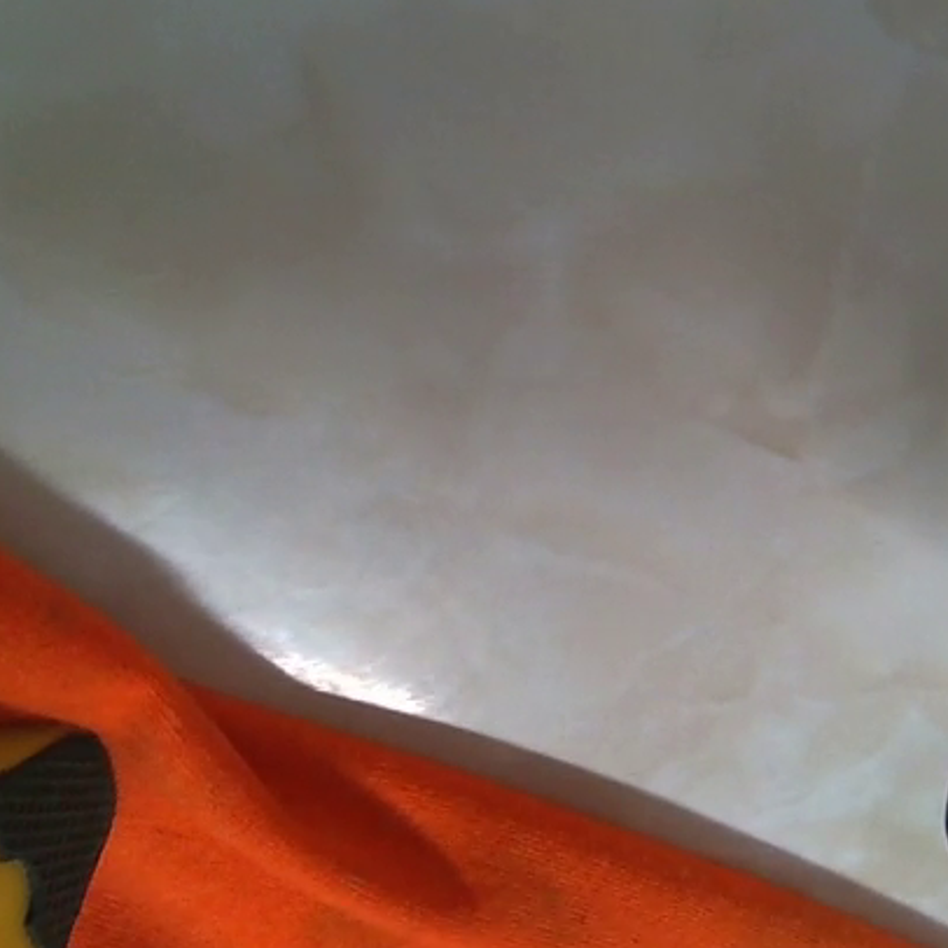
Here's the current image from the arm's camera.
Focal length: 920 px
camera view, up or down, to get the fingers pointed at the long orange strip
down

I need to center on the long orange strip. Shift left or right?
left

